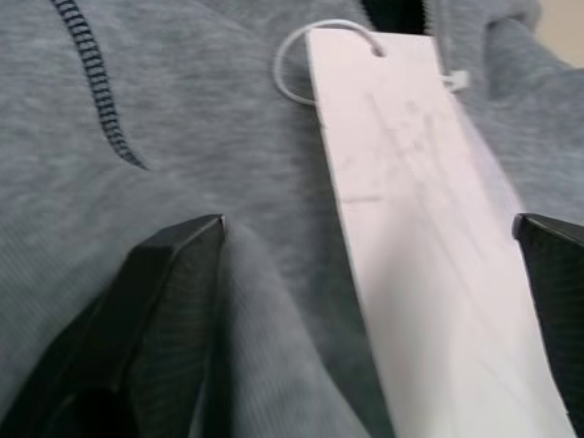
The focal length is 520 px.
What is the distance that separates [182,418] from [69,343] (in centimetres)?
2.0

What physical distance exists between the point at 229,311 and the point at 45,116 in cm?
6.0

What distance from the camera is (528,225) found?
0.095 m

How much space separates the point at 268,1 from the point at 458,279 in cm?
11.8

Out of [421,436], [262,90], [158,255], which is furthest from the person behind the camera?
[262,90]

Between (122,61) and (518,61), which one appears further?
(518,61)

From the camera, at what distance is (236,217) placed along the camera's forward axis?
0.126 metres

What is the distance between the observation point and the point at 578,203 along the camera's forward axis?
199mm

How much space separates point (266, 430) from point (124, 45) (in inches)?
4.10

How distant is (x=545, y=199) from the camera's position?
19.0 centimetres

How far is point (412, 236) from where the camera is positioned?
13.5 cm

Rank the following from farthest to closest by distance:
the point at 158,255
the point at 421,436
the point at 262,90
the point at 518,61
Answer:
the point at 518,61
the point at 262,90
the point at 421,436
the point at 158,255

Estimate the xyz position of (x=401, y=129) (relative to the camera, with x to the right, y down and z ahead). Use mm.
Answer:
(33, -27, 156)

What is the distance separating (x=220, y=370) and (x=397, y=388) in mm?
41

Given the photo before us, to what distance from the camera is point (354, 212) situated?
131mm

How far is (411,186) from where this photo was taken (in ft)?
0.474

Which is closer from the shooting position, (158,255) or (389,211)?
(158,255)

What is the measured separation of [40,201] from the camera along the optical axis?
0.099 metres

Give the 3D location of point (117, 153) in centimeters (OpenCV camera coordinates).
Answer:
(-3.9, -1.5, 12.0)

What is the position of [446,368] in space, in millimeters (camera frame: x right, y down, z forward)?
(35, 34, 117)

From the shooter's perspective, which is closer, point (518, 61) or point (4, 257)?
point (4, 257)

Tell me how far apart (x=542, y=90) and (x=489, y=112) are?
0.033m

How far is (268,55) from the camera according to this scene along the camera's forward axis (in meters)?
0.158
